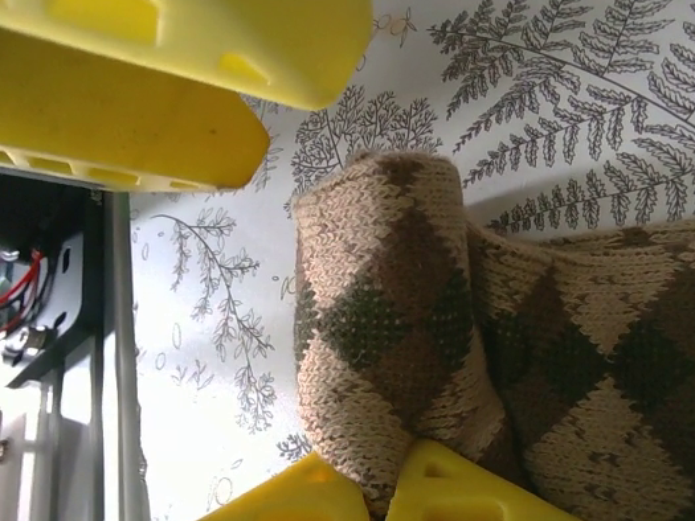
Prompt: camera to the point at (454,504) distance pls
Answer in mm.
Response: 69

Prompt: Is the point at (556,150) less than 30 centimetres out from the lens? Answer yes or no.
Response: yes

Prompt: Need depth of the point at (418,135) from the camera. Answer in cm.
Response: 15.6

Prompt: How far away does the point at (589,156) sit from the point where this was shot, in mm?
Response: 119

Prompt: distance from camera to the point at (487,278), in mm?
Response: 98

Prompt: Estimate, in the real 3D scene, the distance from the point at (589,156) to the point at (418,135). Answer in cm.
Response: 5.3

